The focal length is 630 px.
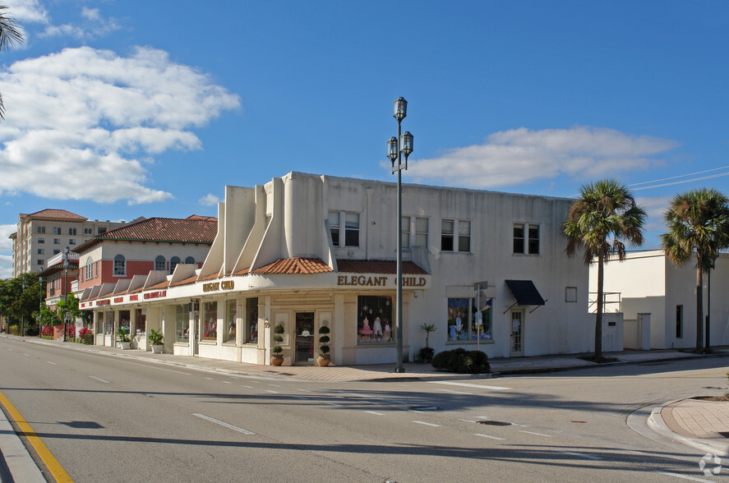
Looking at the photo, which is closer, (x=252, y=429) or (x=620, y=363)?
(x=252, y=429)

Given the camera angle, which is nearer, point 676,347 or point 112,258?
point 676,347

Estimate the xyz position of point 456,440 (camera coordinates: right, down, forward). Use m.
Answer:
(1.42, 3.07, 9.70)

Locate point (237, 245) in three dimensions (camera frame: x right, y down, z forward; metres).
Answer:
(-5.65, 0.16, 28.00)

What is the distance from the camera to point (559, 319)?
29.1m

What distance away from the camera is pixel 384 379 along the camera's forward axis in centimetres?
2066

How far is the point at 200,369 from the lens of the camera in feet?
84.8

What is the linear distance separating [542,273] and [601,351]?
4.15 meters

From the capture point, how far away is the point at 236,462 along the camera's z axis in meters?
7.96

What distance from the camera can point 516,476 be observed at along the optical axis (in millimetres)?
7508

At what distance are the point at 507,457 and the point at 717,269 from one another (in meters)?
32.7

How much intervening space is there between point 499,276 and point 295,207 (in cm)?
956

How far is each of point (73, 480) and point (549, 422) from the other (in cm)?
820

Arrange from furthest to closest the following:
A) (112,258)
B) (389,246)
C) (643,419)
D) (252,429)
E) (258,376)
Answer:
(112,258) > (389,246) > (258,376) > (643,419) > (252,429)

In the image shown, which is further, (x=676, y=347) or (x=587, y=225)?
(x=676, y=347)

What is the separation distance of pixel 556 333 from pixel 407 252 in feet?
27.8

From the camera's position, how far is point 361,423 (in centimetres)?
1125

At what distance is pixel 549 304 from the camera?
28.9 meters

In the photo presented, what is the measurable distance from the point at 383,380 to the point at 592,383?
253 inches

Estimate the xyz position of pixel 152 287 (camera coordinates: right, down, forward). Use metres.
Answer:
(-12.92, 2.78, 38.44)

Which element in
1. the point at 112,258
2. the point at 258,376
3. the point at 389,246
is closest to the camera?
the point at 258,376

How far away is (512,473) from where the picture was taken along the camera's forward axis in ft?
25.0

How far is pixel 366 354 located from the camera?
977 inches
